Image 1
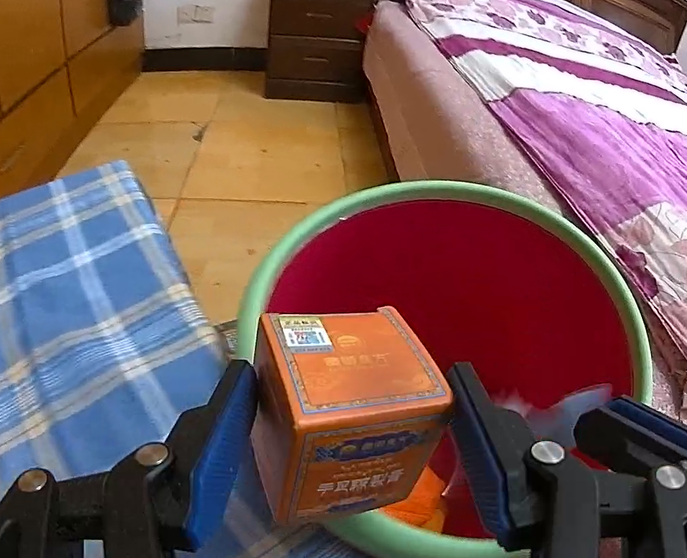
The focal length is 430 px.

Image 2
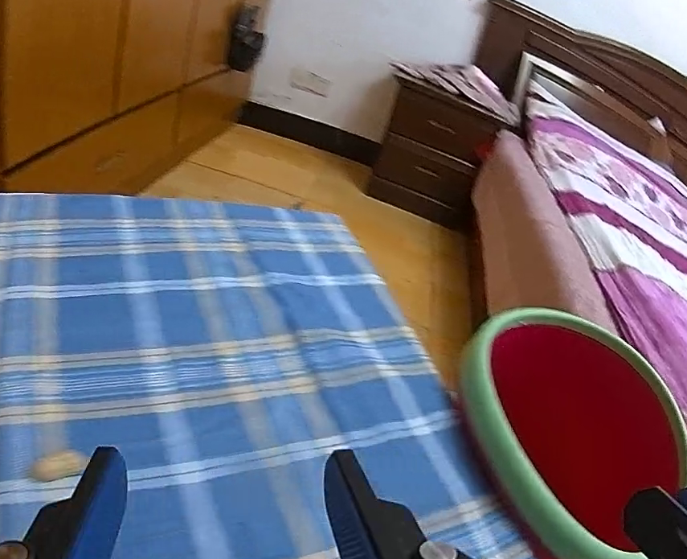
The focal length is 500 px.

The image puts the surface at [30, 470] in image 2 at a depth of 0.191 m.
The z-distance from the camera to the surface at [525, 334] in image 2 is 0.429 m.
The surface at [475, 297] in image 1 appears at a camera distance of 0.347 m.
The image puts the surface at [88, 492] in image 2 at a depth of 0.082 m.
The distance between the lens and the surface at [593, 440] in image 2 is 0.452 m.
